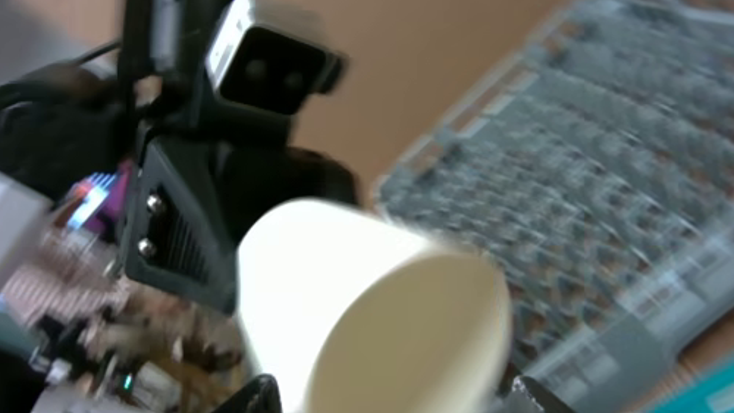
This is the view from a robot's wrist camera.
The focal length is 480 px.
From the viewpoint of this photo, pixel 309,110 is 86.3 cm away.
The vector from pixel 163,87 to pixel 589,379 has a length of 38.5 cm.
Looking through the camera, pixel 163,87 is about 28.1 cm away.
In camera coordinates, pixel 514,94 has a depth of 77.5 cm.
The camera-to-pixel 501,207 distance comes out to 66.5 cm.
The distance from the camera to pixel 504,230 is 63.5 cm.
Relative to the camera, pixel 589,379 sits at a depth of 38.4 cm.
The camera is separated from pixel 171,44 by 27.3 cm.
